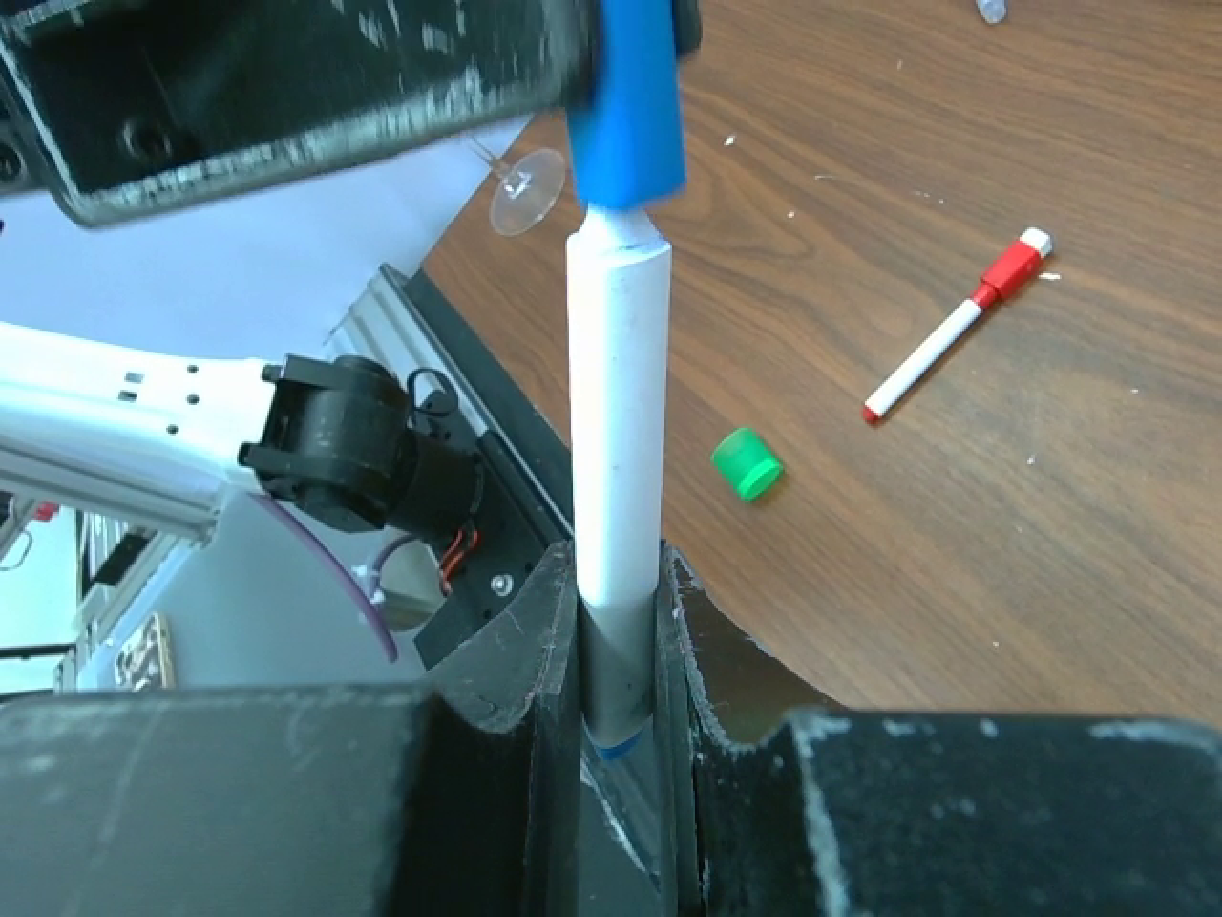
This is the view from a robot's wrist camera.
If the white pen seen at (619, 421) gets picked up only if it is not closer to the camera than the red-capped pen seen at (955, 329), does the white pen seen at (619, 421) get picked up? No.
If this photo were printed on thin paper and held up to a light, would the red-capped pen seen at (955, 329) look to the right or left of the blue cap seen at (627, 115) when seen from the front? Right.
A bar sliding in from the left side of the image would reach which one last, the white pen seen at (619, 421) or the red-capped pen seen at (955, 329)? The red-capped pen.
